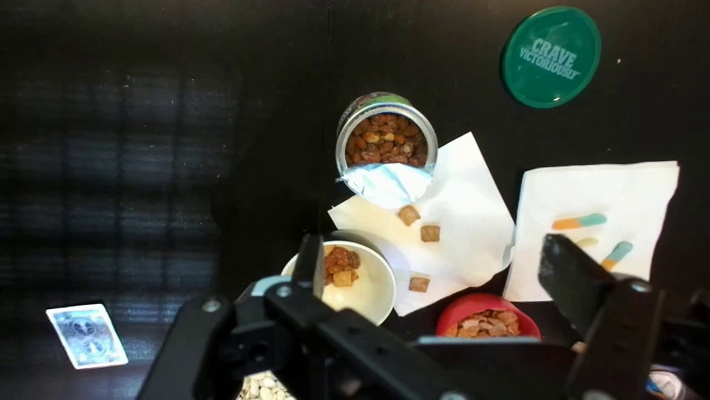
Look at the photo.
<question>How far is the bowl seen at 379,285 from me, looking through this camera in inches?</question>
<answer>16.7 in</answer>
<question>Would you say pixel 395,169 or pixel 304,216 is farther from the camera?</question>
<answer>pixel 304,216</answer>
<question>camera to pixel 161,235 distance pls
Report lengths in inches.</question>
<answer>17.0 in</answer>
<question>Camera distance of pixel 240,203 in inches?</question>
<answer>16.6 in</answer>
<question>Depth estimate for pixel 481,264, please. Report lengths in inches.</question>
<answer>18.0 in</answer>
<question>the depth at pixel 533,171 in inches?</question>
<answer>16.4 in</answer>
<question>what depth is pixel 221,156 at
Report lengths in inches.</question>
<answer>15.8 in</answer>
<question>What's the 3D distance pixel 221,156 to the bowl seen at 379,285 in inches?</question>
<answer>8.1 in</answer>
